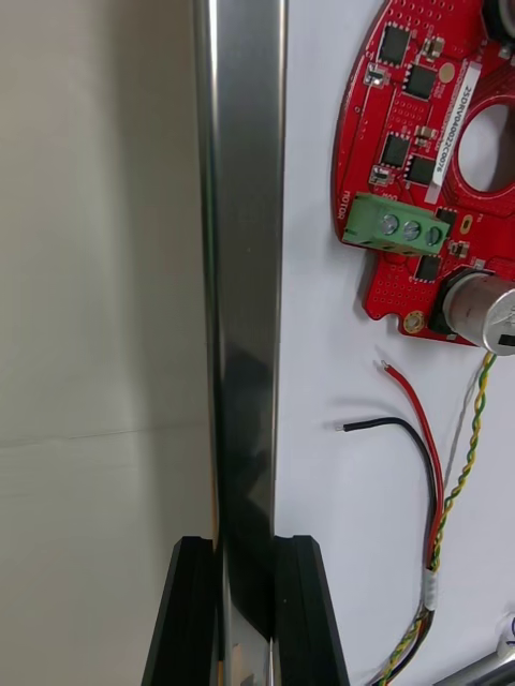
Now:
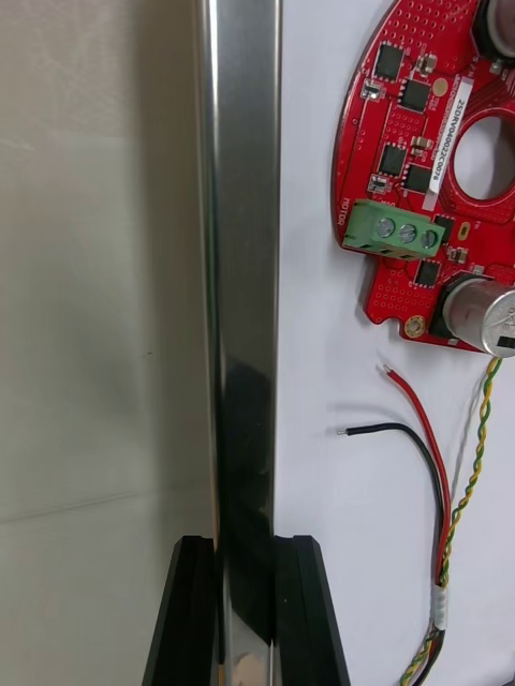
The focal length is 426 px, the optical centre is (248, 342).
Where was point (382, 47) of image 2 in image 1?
moved
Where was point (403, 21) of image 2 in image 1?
moved
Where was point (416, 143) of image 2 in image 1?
moved
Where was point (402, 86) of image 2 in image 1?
moved
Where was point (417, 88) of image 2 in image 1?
moved
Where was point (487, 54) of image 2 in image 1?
moved
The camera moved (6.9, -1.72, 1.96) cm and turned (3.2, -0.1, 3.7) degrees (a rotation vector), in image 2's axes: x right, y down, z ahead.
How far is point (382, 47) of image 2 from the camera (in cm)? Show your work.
Match in image 1: it moved, so can't triangulate
Estimated depth ≈ 10.6 cm
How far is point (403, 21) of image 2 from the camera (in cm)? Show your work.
Match in image 1: it moved, so can't triangulate
Estimated depth ≈ 10.4 cm
